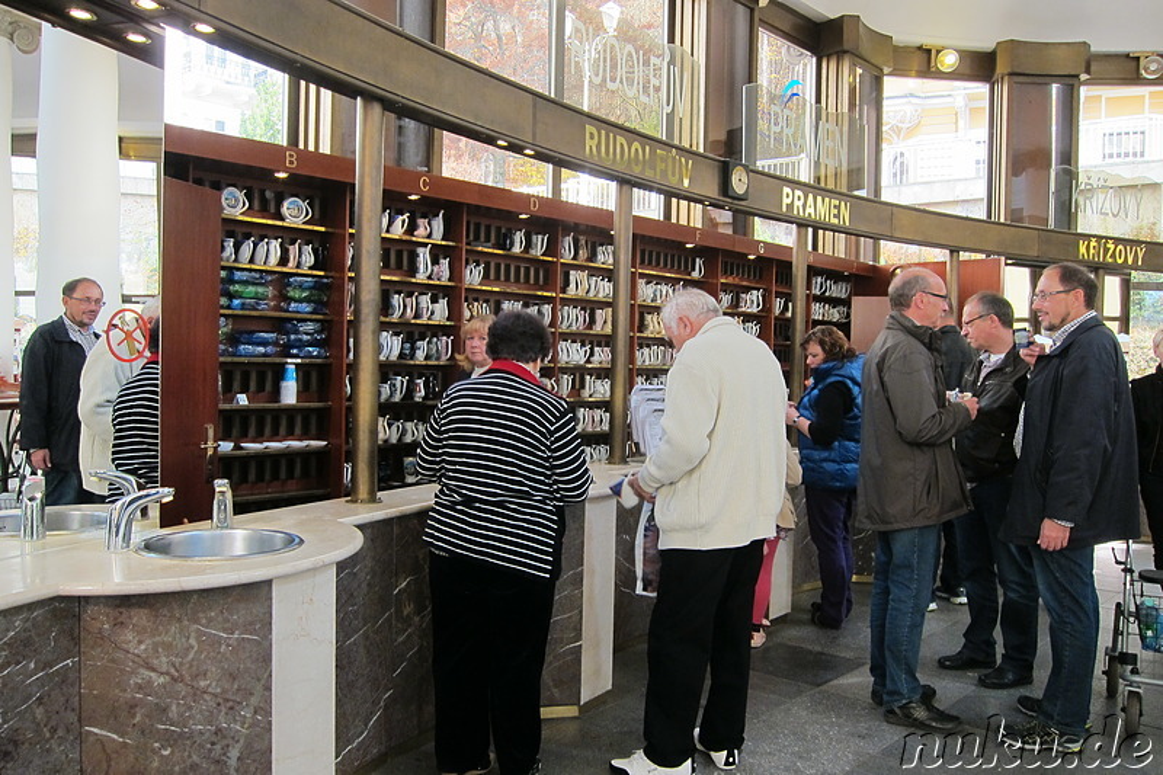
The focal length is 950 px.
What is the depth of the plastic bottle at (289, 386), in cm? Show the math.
Edges: (289, 363), (288, 404)
True span ≈ 28.1 cm
Span in pixels = √((289 − 288)² + (404 − 363)²) = 41 px
Distance from the camera = focal length × true span / span in pixels = 950 × 28.1 / 41 = 651.1 cm
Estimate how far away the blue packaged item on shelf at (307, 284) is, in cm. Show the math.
Edges: (285, 282), (330, 284)
True span ≈ 31.4 cm
Span in pixels = √((330 − 285)² + (284 − 282)²) = 45 px
Distance from the camera = focal length × true span / span in pixels = 950 × 31.4 / 45 = 662.9 cm
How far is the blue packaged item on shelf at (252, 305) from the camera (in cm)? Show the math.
Edges: (226, 304), (271, 306)
True span ≈ 29.2 cm
Span in pixels = √((271 − 226)² + (306 − 304)²) = 45 px
Distance from the camera = focal length × true span / span in pixels = 950 × 29.2 / 45 = 616.4 cm
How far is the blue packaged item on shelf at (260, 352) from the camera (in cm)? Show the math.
Edges: (234, 351), (280, 351)
True span ≈ 30.6 cm
Span in pixels = 280 − 234 = 46 px
Distance from the camera = focal length × true span / span in pixels = 950 × 30.6 / 46 = 632.0 cm
